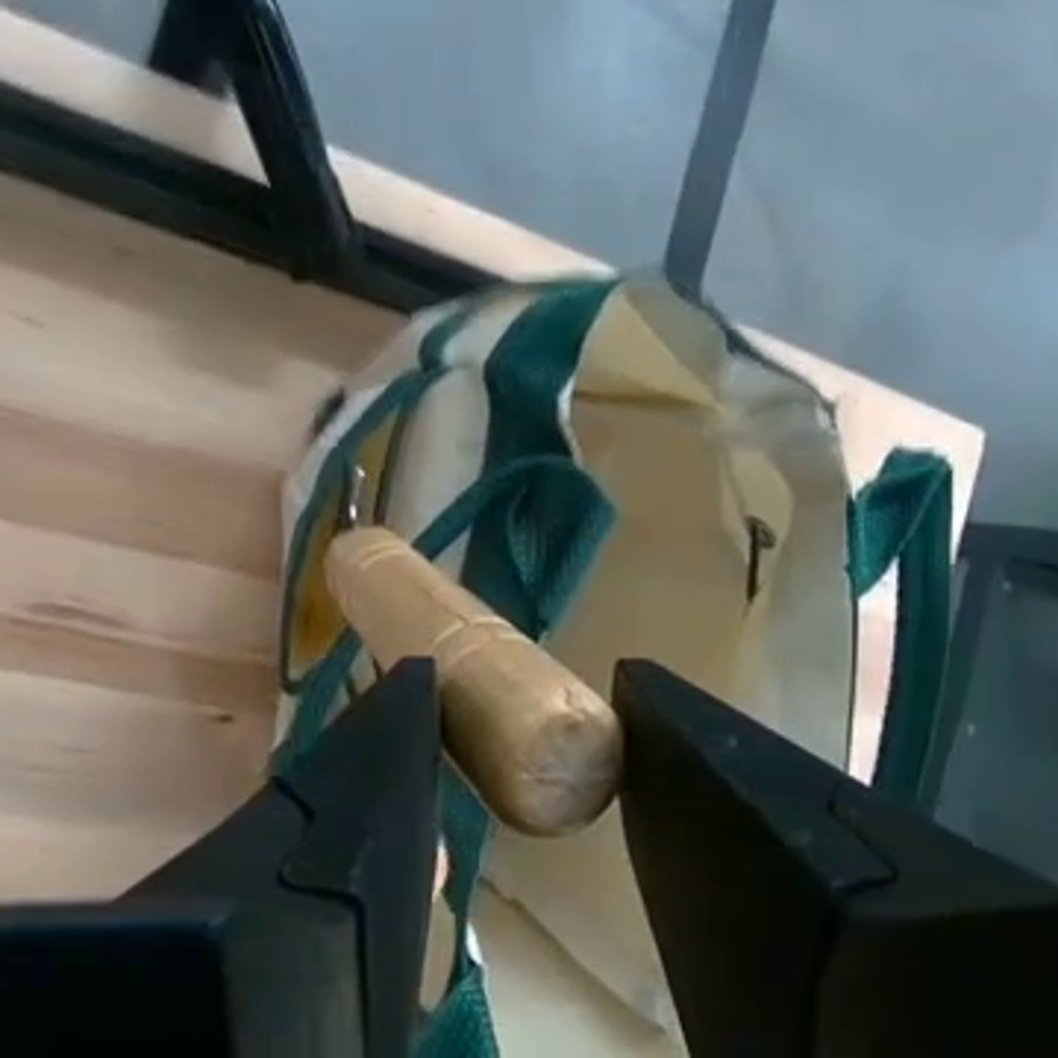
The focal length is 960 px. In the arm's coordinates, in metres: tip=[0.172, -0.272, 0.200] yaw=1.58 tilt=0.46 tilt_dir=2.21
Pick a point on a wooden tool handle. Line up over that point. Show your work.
Wooden tool handle: pixel (533, 730)
Spot straight below the gripper: (543, 692)
Offset right in the picture: about -0.008 m
Offset up in the picture: about 0.000 m
Picture right, in the arm's axes = (cos(yaw), sin(yaw)) = (cos(1.58), sin(1.58)) = (-0.009, 1.000)
Picture up, in the arm's axes = (-sin(yaw), cos(yaw)) = (-1.000, -0.009)
Move = offset right * picture right + offset up * picture up = -0.008 * (-0.009, 1.000) + 0.000 * (-1.000, -0.009) = (0.000, -0.008) m
New position = tip + move = (0.172, -0.272) + (0.000, -0.008) = (0.172, -0.280) m
Distance to move = sqrt(0.000^2 + (-0.008)^2) = 0.008 m
Lined up to begin with (within 0.02 m)? 0.008 < 0.02, so yes
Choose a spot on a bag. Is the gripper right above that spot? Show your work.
Bag: pixel (553, 504)
Spot straight below the gripper: (543, 692)
Offset right in the picture: about 0.031 m
Offset up in the picture: about 0.017 m
Picture right, in the arm's axes = (cos(yaw), sin(yaw)) = (cos(1.58), sin(1.58)) = (-0.009, 1.000)
Picture up, in the arm's axes = (-sin(yaw), cos(yaw)) = (-1.000, -0.009)
Move = offset right * picture right + offset up * picture up = 0.031 * (-0.009, 1.000) + 0.017 * (-1.000, -0.009) = (-0.017, 0.031) m
New position = tip + move = (0.172, -0.272) + (-0.017, 0.031) = (0.155, -0.241) m
Distance to move = sqrt((-0.017)^2 + 0.031^2) = 0.035 m
Lined up (within 0.02 m)? 0.035 >= 0.02, so no
